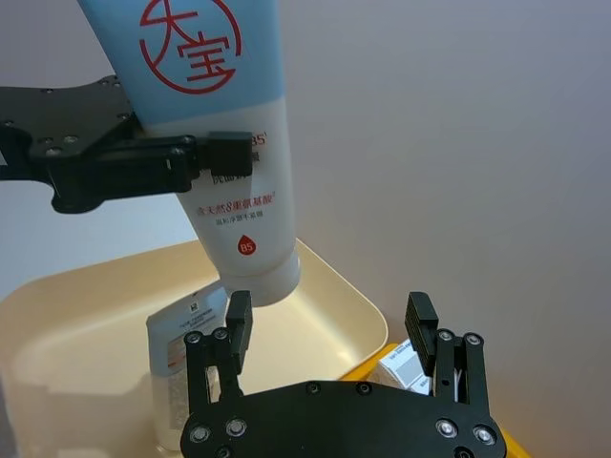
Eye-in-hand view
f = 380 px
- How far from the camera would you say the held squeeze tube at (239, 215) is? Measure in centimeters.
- 18 centimeters
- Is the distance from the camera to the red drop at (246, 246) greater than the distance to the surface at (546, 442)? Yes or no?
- no
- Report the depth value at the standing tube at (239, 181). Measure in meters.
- 0.17 meters
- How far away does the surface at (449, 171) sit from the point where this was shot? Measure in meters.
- 0.35 meters
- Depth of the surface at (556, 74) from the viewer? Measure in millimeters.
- 271 millimeters
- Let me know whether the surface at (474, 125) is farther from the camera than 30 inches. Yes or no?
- no
